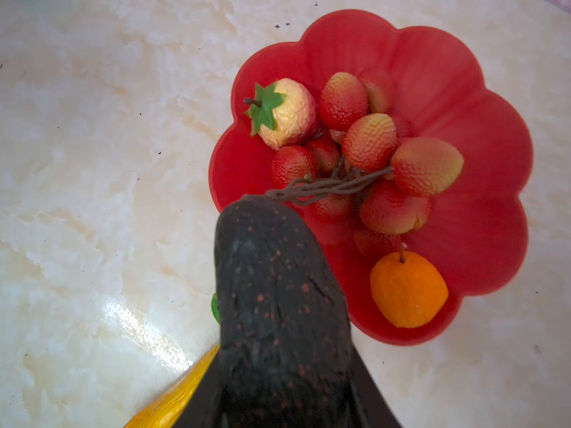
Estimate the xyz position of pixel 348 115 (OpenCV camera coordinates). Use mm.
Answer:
(46, -68, 176)

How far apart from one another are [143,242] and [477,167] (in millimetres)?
305

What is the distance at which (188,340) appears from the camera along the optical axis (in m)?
0.21

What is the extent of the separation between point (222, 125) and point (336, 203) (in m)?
0.14

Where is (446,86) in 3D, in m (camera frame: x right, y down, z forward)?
(0.144, -0.106, 0.215)

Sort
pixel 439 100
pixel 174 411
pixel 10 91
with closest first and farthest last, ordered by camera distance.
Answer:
pixel 174 411, pixel 439 100, pixel 10 91

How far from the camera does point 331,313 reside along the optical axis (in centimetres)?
6.9

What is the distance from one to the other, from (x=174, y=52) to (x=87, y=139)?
0.12m

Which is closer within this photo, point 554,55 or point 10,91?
point 10,91

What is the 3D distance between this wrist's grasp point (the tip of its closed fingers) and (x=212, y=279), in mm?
140

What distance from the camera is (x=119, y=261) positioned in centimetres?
21.9

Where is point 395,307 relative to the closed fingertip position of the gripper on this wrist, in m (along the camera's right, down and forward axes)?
(0.077, 0.009, 0.069)

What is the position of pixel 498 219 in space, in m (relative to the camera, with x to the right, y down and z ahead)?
(0.169, 0.004, 0.192)

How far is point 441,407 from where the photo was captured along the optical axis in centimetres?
20.6

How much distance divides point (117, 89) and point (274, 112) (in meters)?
0.19

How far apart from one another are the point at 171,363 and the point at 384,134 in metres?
0.24

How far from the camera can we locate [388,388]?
0.681ft

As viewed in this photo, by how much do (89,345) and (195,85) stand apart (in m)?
0.25

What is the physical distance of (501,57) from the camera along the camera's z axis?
10.46 inches

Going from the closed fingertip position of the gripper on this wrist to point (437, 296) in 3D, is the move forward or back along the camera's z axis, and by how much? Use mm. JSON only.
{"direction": "forward", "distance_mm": 63}

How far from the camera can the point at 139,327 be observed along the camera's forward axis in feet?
0.69

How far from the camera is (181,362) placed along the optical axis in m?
0.21

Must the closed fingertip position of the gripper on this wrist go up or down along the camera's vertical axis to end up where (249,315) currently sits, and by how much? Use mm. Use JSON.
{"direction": "up", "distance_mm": 25}

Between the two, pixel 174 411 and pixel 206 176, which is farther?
pixel 206 176

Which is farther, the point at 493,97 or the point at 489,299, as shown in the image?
the point at 489,299

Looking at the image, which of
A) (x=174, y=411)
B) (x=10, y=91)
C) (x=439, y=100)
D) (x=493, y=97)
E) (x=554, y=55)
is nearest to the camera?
(x=174, y=411)

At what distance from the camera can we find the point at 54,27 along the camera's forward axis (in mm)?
257
